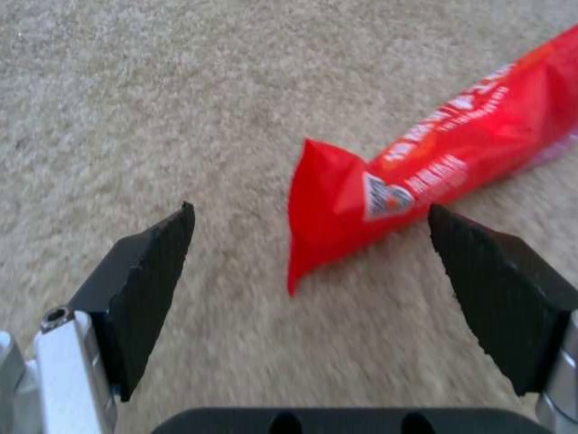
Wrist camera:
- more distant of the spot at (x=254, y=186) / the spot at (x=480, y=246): the spot at (x=254, y=186)
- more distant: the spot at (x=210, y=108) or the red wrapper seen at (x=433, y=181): the spot at (x=210, y=108)
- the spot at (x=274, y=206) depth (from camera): 14.8 centimetres
